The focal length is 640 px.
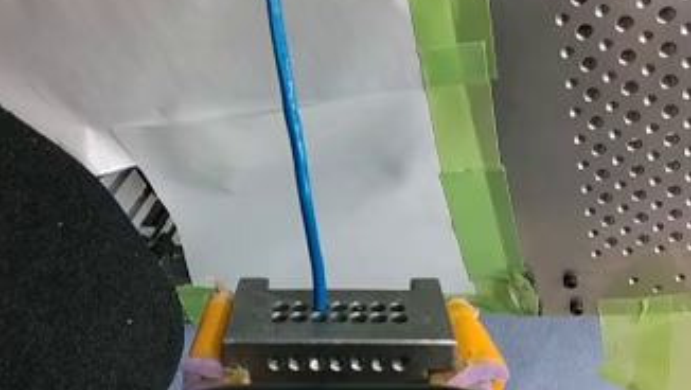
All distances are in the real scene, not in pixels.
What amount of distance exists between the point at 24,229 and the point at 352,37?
0.28 metres

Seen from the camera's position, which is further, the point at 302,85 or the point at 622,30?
the point at 302,85

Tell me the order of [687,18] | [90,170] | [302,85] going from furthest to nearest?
1. [90,170]
2. [302,85]
3. [687,18]

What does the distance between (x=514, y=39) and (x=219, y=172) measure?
0.25 m

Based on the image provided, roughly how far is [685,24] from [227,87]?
11.17 inches

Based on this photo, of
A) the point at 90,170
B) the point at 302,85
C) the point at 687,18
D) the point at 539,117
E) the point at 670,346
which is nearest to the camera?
the point at 687,18

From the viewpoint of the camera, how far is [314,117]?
1.444ft

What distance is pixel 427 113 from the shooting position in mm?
412

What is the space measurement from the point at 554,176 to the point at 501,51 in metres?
0.10

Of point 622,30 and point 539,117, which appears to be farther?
point 539,117

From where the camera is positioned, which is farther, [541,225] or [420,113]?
[541,225]

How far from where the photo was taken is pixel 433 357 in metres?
0.11

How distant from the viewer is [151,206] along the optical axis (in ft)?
1.91

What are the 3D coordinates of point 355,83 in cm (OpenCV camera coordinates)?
(0.6, -7.1, 41.3)

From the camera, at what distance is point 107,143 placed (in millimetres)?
532

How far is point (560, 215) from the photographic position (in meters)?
0.44

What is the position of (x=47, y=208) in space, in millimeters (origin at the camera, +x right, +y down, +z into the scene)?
(-232, 11, 494)

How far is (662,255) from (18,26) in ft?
1.57

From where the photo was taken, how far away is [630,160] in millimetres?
401

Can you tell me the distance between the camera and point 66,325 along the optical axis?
1.587 feet

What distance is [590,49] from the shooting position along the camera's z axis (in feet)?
1.19

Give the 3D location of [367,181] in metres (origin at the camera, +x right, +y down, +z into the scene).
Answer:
(0.016, -0.010, 0.462)

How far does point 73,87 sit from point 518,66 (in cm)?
33.0
